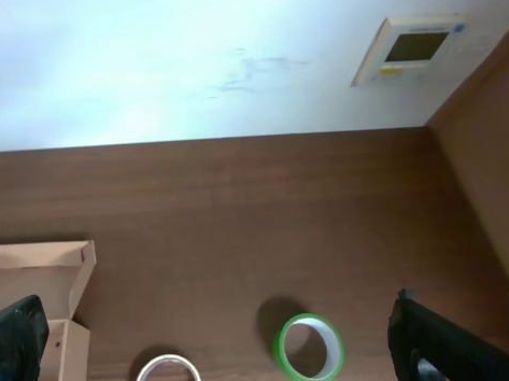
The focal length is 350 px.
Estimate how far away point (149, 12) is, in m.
0.453
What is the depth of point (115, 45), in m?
0.491
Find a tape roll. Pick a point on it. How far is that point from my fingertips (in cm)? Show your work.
Where the fingertips would meet: at (217, 314), depth ≈ 9.5 cm
Tape roll: at (309, 320), depth ≈ 50.3 cm
Ahead = object depth - fingertip depth = 50.3 - 9.5 = 40.8 cm
Right of the fingertips ≈ 13.1 cm
Down from the fingertips ≈ 15.9 cm
Straight-line distance = √(ahead² + right² + down²) = √(40.8² + 13.1² + 15.9²) = 45.7 cm
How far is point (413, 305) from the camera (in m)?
0.086
